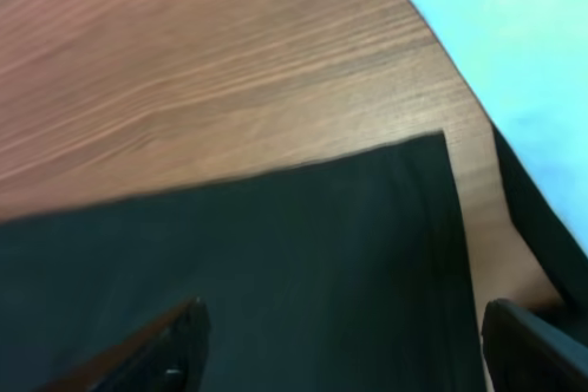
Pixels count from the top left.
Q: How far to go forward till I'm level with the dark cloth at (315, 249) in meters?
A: approx. 0.136 metres
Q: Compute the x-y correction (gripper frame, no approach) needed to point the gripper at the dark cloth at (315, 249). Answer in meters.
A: left: 0.020 metres, down: 0.075 metres
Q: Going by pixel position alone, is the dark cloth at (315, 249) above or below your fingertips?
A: above
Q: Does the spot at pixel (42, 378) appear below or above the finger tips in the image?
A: below
